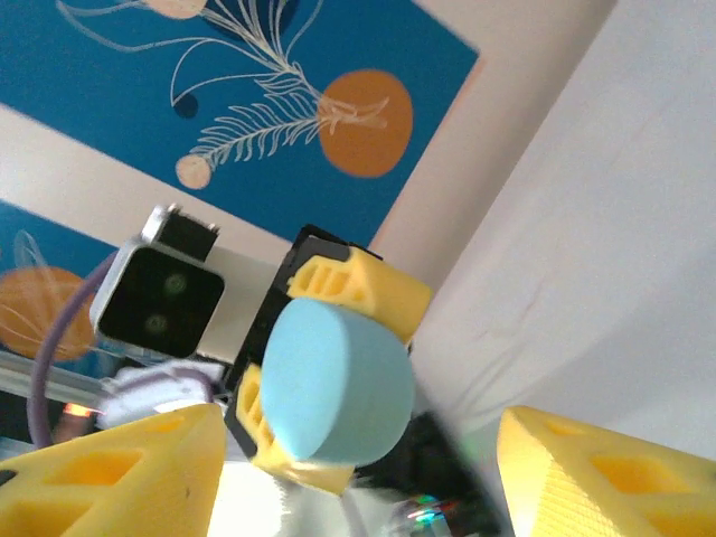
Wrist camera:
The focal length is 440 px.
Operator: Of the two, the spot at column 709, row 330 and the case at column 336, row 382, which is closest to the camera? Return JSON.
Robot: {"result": "case at column 336, row 382"}
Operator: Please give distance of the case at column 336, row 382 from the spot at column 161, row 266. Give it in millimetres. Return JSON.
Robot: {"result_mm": 105}
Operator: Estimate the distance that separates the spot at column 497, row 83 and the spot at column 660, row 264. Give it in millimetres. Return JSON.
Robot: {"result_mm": 420}
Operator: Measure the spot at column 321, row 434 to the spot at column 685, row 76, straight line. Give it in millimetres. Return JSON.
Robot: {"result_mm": 611}
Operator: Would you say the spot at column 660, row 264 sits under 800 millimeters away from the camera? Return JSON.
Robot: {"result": true}
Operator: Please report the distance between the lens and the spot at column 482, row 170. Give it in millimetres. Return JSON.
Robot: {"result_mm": 766}
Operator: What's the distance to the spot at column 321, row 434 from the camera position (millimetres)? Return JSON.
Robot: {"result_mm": 113}
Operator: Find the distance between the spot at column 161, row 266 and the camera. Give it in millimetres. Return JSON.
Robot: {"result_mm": 180}
